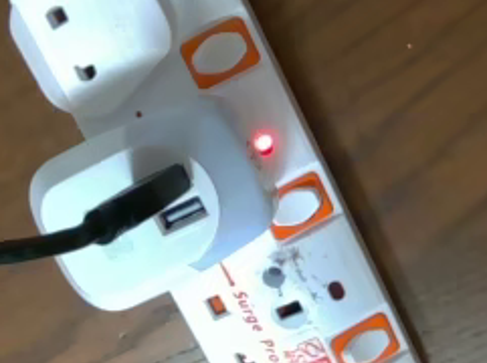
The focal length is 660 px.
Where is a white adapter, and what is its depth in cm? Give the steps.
Location: (134, 27)
Endpoints: (79, 288), (326, 169)
Size in pixels = √((326 - 79)² + (288 - 169)²) = 274 px
True size ≈ 8.6 cm
Distance = focal length · true size / size in pixels = 660 · 8.6 / 274 = 20.7 cm
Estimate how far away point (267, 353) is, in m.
0.227
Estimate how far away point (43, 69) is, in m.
0.205
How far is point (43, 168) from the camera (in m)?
0.191
